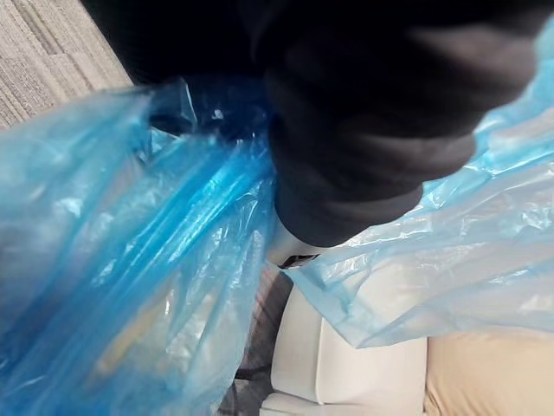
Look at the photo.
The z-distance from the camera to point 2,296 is 3 in.
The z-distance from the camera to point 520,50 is 2 in.
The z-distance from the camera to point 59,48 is 24 in.
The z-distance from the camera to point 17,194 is 4 in.
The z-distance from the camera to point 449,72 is 2 in.
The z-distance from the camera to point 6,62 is 21 in.
